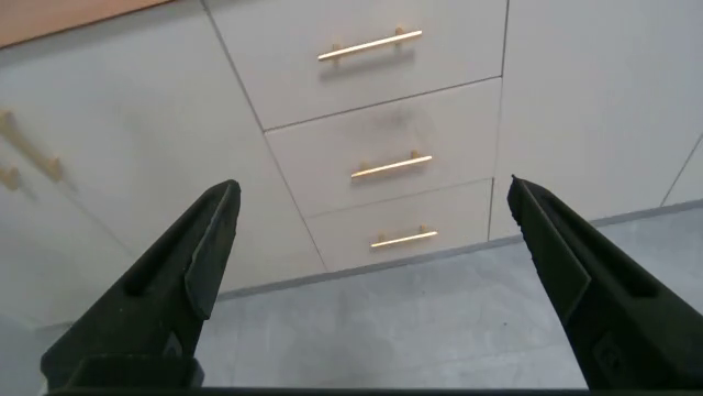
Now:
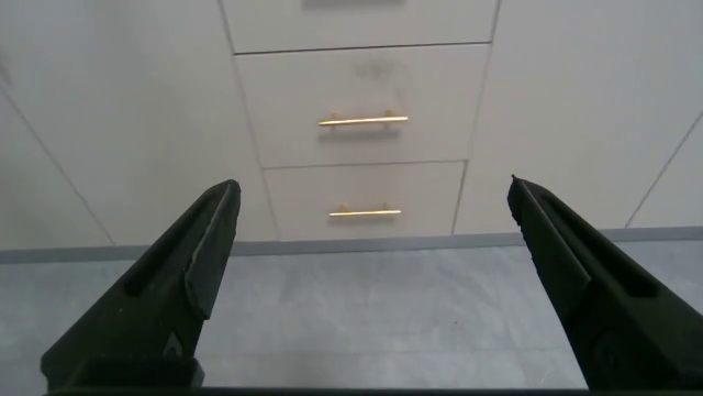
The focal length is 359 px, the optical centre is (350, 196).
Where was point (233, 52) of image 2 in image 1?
[262, 129]
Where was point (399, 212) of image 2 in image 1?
[435, 233]
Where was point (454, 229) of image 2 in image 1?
[489, 235]
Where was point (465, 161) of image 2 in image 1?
[491, 178]
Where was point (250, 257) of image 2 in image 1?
[301, 287]
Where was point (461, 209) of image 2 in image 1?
[494, 216]
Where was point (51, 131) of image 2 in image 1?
[114, 222]
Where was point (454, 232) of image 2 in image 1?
[490, 238]
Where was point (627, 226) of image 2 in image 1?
[662, 204]
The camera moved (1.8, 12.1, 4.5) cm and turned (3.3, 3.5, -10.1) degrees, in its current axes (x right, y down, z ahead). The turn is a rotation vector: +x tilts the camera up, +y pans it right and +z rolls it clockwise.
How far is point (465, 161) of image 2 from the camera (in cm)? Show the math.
In image 1: (491, 178)
Lens distortion: small
Corrected for the turn = (491, 178) rotated by (-3.3, -3.5, 10.1) degrees = (466, 221)
Shift in y = 221 - 161 = 60 px
Pixels from centre = 221 - 196 = 25 px
Depth = (focal length * move down - pixels from centre * move ahead) / shift = (359 * 12.1 - 25 * 4.5) / 60 = (4343.9 - 112.5) / 60 = 4231.4 / 60 = 70.5 cm
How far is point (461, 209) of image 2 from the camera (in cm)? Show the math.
In image 1: (494, 216)
Lens distortion: small
Corrected for the turn = (494, 216) rotated by (-3.3, -3.5, 10.1) degrees = (463, 259)
Shift in y = 259 - 209 = 50 px
Pixels from centre = 259 - 196 = 63 px
Depth = (focal length * move down - pixels from centre * move ahead) / shift = (359 * 12.1 - 63 * 4.5) / 50 = (4343.9 - 283.5) / 50 = 4060.4 / 50 = 81.2 cm
